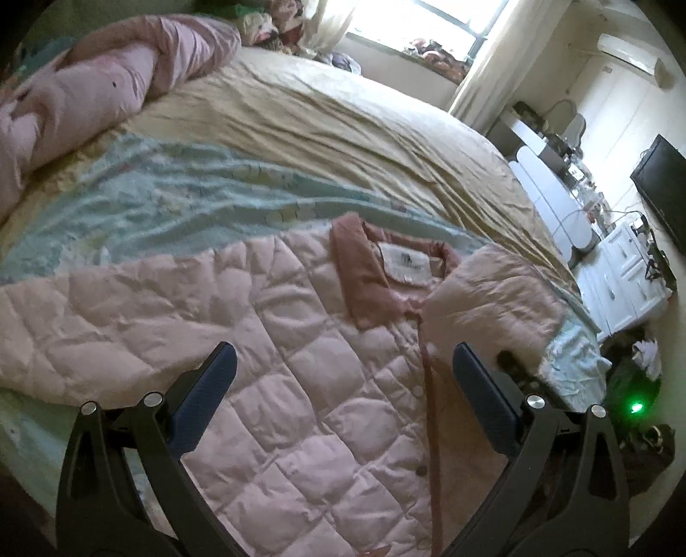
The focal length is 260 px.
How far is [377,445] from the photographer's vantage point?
231 millimetres

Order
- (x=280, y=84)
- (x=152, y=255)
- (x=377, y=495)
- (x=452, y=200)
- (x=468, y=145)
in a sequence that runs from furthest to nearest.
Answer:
(x=468, y=145) > (x=280, y=84) > (x=452, y=200) > (x=152, y=255) > (x=377, y=495)

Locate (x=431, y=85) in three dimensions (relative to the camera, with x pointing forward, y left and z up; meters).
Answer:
(2.043, -0.893, 1.877)

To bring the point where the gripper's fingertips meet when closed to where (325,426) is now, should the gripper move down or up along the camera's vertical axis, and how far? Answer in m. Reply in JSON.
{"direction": "down", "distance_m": 0.118}

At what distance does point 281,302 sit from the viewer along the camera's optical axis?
0.29 metres

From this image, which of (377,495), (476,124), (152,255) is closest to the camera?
(377,495)

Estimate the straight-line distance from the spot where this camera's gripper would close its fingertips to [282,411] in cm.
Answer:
14.8

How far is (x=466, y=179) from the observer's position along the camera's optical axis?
0.74 metres

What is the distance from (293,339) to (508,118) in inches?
114.92

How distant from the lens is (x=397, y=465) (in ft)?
0.72

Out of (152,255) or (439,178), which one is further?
(439,178)

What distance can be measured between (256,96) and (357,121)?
332 millimetres

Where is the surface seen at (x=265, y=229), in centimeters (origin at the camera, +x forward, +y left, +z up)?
(38.0, 11.5, 6.6)

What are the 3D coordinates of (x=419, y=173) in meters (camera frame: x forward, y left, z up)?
(0.636, -0.202, 0.261)

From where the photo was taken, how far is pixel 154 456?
0.136ft

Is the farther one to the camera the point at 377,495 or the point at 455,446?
the point at 455,446

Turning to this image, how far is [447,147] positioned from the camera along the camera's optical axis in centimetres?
88.4

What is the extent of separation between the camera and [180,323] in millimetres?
230

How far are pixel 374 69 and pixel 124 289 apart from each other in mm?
2710

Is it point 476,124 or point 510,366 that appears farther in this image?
point 476,124

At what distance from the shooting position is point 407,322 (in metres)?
0.34

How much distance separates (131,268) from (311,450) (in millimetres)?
281

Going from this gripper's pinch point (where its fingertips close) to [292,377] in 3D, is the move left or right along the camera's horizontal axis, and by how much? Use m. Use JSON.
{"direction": "left", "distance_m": 0.051}

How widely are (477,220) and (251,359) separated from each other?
1.988 feet

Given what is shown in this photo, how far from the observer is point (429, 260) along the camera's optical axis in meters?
0.42

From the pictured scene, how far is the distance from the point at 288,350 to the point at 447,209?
1.653ft

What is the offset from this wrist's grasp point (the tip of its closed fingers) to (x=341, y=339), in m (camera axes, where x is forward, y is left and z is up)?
(0.165, 0.001, -0.041)
